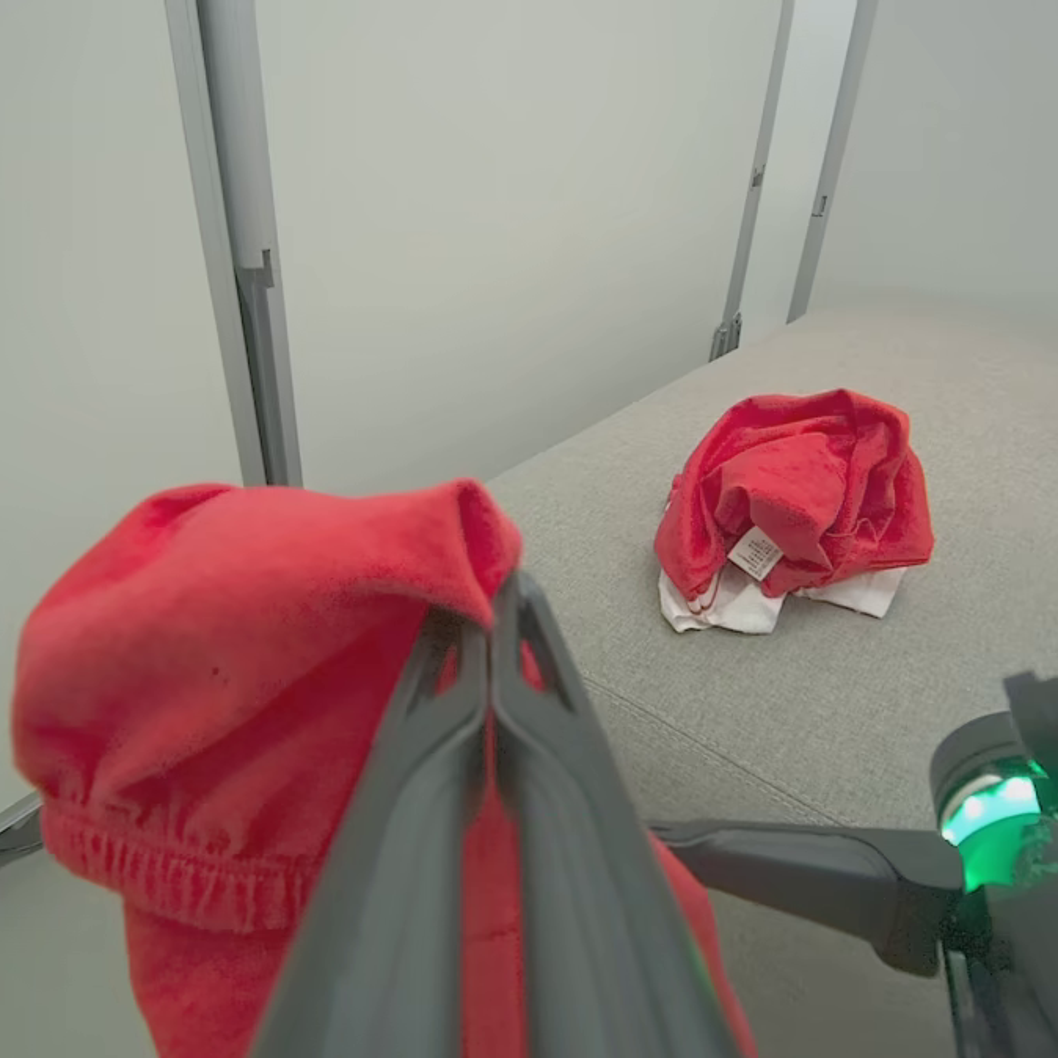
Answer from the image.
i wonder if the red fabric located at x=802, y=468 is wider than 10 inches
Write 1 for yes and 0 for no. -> 0
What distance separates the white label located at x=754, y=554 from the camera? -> 18.3 inches
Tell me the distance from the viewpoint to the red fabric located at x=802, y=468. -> 17.1 inches
